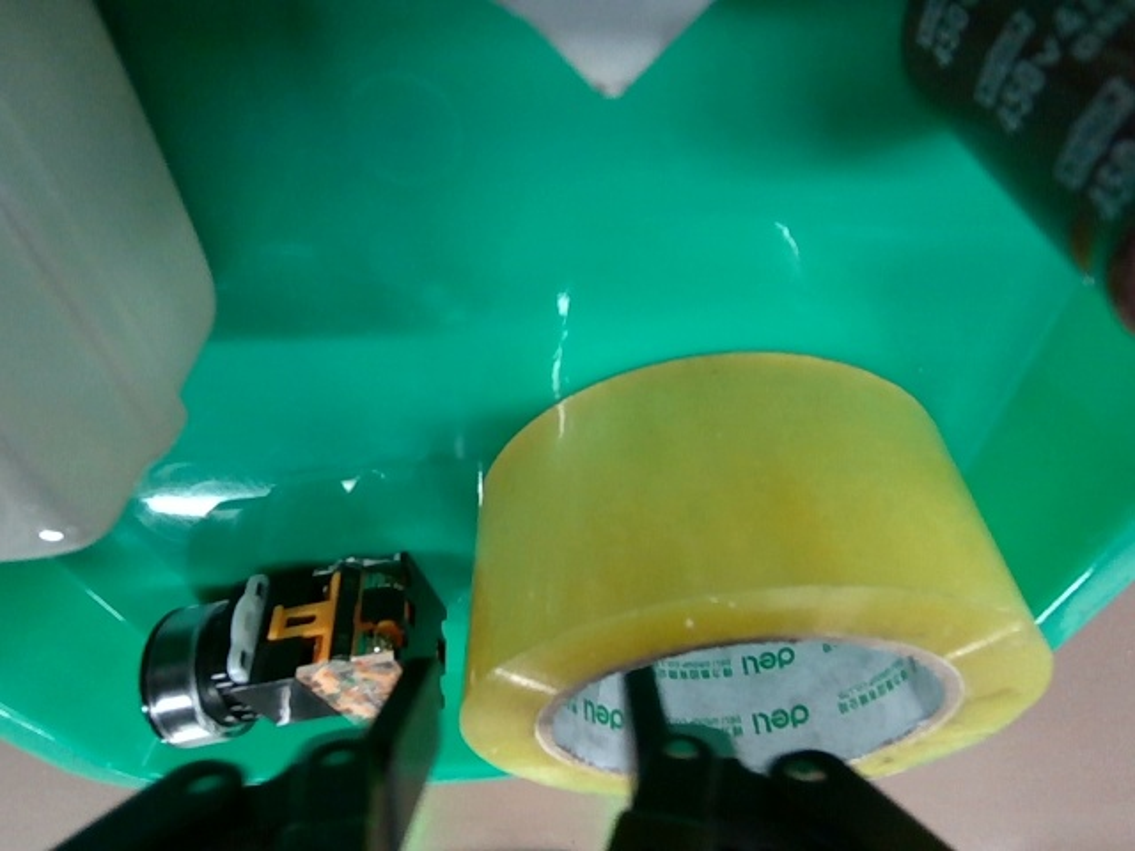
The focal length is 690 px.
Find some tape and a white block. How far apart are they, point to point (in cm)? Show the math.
Tape: pixel (745, 481), depth ≈ 10.9 cm
White block: pixel (71, 355), depth ≈ 7.2 cm
Offset across the image ≈ 8.2 cm
Depth offset = 10.9 - 7.2 = 3.7 cm
Straight-line distance = √(offset across the image² + depth offset²) = √(8.2² + 3.7²) = 9.0 cm
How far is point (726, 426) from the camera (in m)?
0.12
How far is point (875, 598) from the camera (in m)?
0.10
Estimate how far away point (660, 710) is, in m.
0.13
